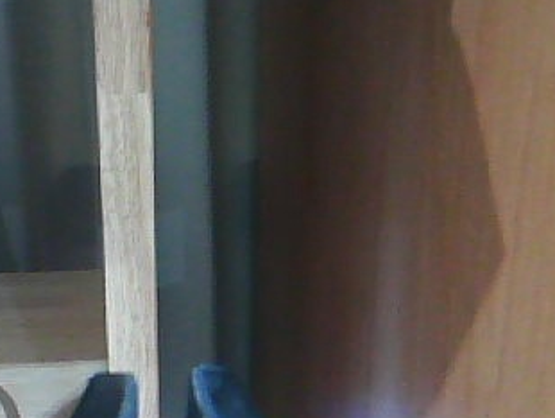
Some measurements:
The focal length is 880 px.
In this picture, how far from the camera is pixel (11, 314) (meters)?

Around 0.547 m.

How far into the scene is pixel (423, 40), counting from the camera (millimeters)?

Roughly 436 mm.

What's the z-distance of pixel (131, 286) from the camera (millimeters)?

Around 294 mm.

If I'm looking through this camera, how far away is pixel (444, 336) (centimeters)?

44.1 cm.

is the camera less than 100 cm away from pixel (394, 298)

yes

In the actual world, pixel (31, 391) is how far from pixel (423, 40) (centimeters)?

Around 27.2 cm, point to point.

